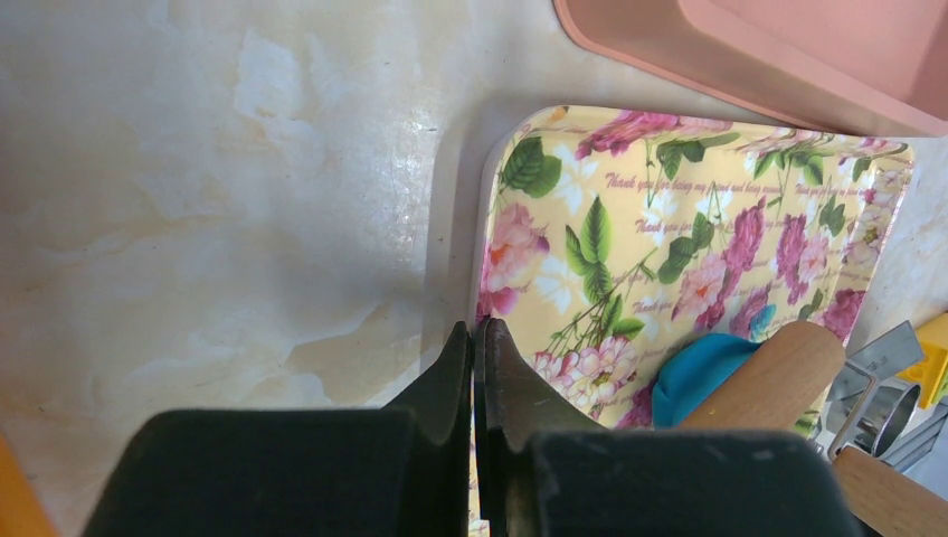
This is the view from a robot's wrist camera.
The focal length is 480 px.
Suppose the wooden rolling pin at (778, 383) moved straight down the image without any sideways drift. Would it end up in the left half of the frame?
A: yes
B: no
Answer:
B
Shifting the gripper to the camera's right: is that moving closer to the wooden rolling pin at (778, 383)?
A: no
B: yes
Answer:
B
